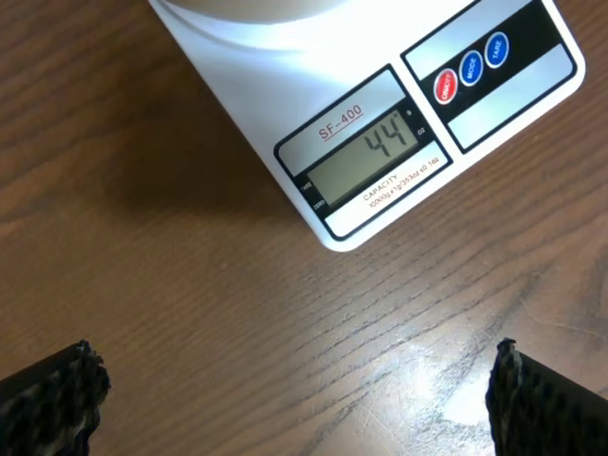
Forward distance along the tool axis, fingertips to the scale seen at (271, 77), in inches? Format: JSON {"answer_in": 5.0}
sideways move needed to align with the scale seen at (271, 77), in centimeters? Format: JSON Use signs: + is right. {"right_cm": -1.2}
